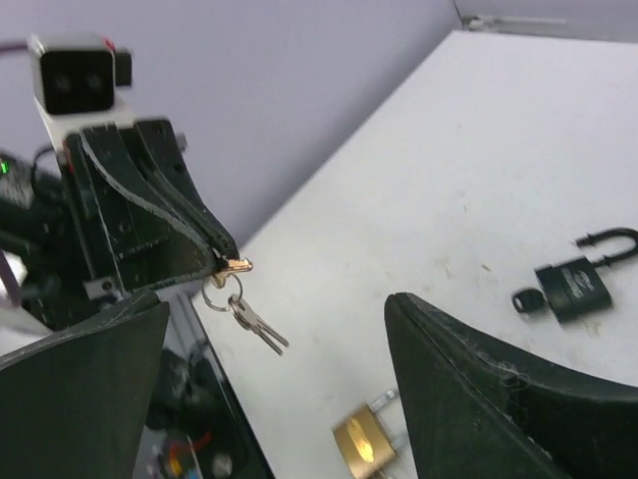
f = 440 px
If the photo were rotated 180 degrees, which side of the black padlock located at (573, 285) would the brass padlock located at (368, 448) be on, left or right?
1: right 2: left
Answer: 1
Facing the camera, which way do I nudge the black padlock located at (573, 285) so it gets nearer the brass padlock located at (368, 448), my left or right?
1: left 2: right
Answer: 2
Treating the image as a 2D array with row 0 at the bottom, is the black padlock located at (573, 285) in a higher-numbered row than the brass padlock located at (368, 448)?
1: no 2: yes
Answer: 2
